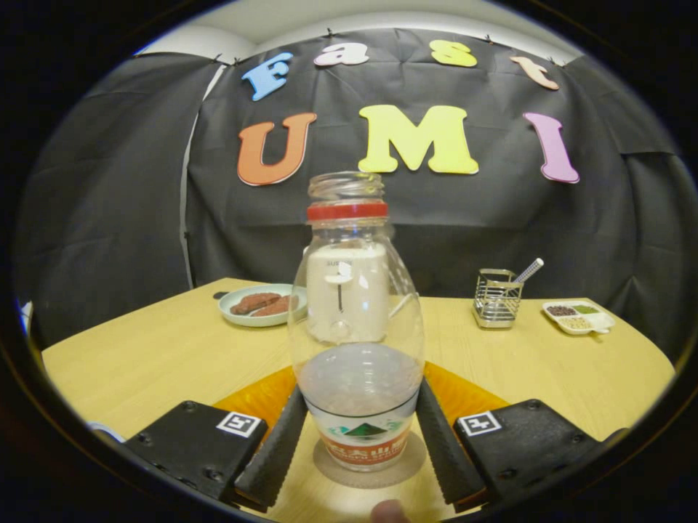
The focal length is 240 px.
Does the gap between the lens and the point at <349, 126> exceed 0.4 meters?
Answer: Yep
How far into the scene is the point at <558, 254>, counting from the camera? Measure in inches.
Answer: 19.6 inches
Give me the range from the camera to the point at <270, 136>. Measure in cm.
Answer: 73.7 centimeters
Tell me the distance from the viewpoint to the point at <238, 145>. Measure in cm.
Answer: 78.0 centimeters
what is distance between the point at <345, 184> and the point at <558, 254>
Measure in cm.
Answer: 73.6 centimeters
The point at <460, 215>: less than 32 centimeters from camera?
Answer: Nope
